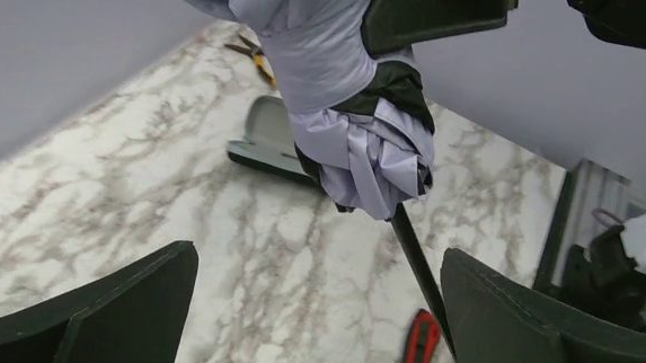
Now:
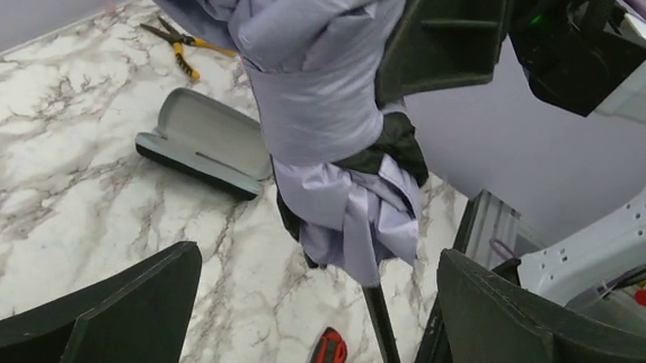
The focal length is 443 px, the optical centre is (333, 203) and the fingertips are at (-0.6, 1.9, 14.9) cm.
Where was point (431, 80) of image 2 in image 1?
[432, 29]
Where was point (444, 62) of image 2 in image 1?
[451, 13]
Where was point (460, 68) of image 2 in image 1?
[470, 16]
